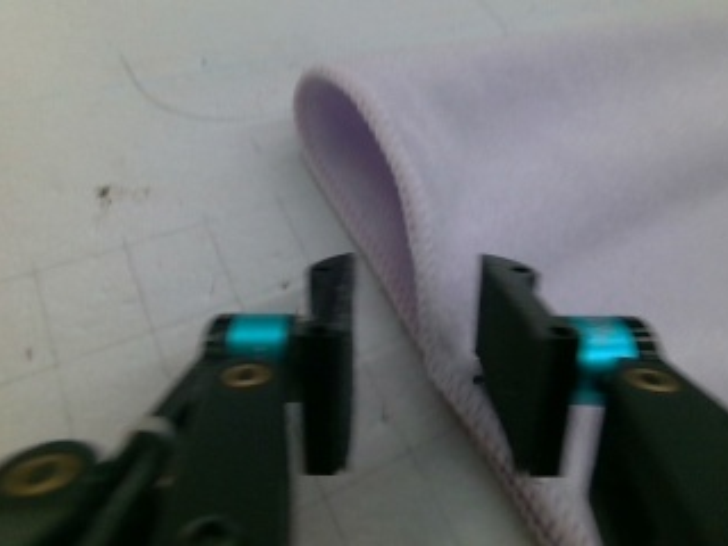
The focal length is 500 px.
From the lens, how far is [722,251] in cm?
13.3

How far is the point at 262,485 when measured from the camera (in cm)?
5.0

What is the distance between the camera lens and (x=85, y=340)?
0.11 metres

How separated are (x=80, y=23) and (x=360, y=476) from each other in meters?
0.16

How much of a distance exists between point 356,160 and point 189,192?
45mm

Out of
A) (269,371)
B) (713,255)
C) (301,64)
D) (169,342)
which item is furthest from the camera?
(301,64)

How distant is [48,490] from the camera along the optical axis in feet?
0.17

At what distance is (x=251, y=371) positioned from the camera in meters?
0.07

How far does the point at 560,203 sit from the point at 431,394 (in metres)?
0.06

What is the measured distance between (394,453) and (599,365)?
50mm

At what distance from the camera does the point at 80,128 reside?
5.35 inches

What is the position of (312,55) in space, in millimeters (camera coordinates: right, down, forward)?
(-18, -75, 171)

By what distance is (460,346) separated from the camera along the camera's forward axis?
0.10 m

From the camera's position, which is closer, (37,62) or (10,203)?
(10,203)

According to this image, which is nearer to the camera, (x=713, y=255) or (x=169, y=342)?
(x=169, y=342)

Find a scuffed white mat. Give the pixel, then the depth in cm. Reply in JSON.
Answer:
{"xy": [58, 228], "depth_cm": 11.9}

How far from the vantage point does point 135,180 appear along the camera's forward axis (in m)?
0.13

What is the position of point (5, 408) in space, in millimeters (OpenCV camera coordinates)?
(-70, 26, 96)

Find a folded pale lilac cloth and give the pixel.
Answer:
(660, 194)
